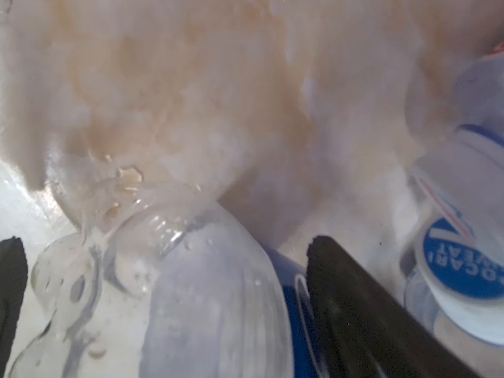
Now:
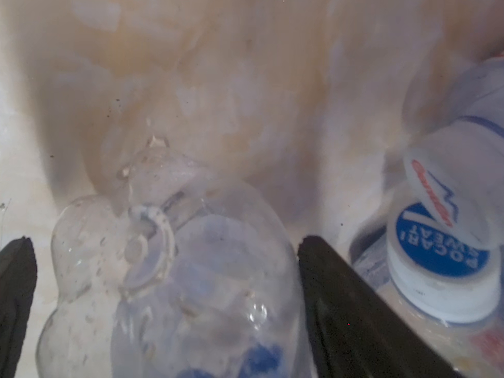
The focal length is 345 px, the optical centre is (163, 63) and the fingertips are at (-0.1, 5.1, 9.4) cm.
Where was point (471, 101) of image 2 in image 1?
[472, 106]
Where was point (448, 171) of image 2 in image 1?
[450, 191]
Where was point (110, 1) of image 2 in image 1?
[78, 104]
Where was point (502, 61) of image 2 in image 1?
[490, 61]
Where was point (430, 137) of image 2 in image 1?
[430, 154]
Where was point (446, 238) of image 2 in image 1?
[476, 256]
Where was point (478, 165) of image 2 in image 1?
[477, 183]
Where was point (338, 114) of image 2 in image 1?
[334, 143]
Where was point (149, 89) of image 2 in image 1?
[135, 164]
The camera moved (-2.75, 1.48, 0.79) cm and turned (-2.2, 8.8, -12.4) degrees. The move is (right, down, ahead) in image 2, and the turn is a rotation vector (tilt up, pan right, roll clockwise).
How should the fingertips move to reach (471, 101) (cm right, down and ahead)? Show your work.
Match in image 1: (472, 106)
Lens distortion: small
With the camera's turn undone = (472, 106) rotated by (2.2, -8.8, 12.4) degrees = (374, 141)
Disparity in x = 374 - 471 = -97 px
Pixels from centre = 374 - 163 = 211 px
Depth = (focal length * move right - pixels from centre * move ahead) / disparity = (345 * (-2.75) - 211 * 0.79) / (-97) = (-948.75 - 166.69) / (-97) = -1115.44 / (-97) = 11.5 cm
Right of the camera = (x - centre x) * depth / focal length = (471 - 163) * 11.5 / 345 = 10.3 cm
Down from the camera = (y - centre y) * depth / focal length = (101 - 63) * 11.5 / 345 = 1.3 cm
From the fingertips = (right, down, depth) - fingertips = (10.3, 1.3, 11.5) - (-0.1, 5.1, 9.4) = (10.4, -3.8, 2.1) cm
Between the fingers? no
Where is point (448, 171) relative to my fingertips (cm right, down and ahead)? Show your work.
Match in image 1: (450, 191)
Lens distortion: small
With the camera's turn undone = (450, 191) rotated by (2.2, -8.8, 12.4) degrees = (339, 211)
Disparity in x = 339 - 448 = -109 px
Pixels from centre = 339 - 163 = 176 px
Depth = (focal length * move right - pixels from centre * move ahead) / disparity = (345 * (-2.75) - 176 * 0.79) / (-109) = (-948.75 - 139.04) / (-109) = -1087.79 / (-109) = 10.0 cm
Right of the camera ~ 8.3 cm
Down from the camera ~ 2.9 cm
From the fingertips = (right, down, depth) - fingertips = (8.3, 2.9, 10.0) - (-0.1, 5.1, 9.4) = (8.4, -2.2, 0.6) cm
Between the fingers? no
